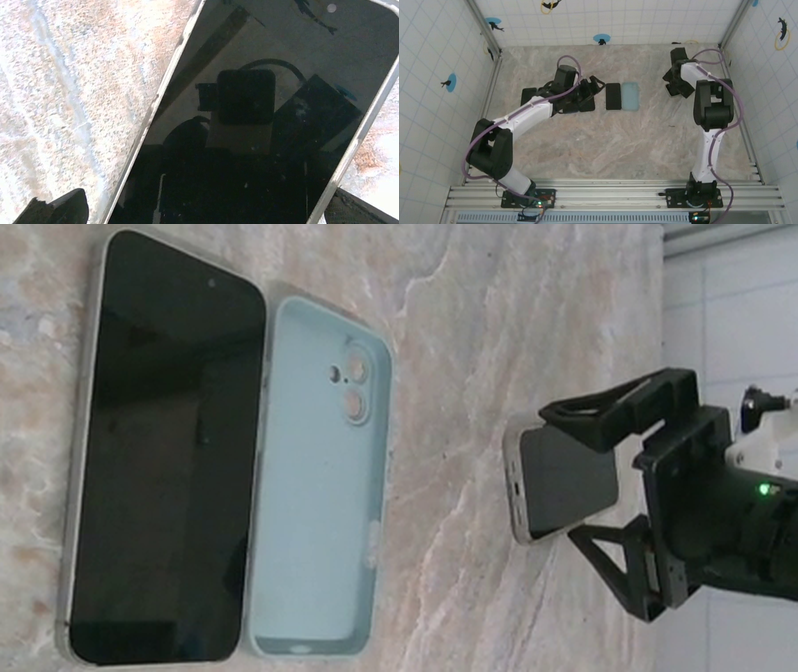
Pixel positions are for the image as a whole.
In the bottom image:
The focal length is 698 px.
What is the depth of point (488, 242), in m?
0.422
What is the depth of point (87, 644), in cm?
22.0
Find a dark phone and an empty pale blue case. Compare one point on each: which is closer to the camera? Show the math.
Dark phone: at (162, 451), depth ≈ 24.1 cm
Empty pale blue case: at (317, 499), depth ≈ 30.9 cm
Comparison: 24.1 < 30.9
Closer to the camera: dark phone
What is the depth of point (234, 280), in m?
0.262
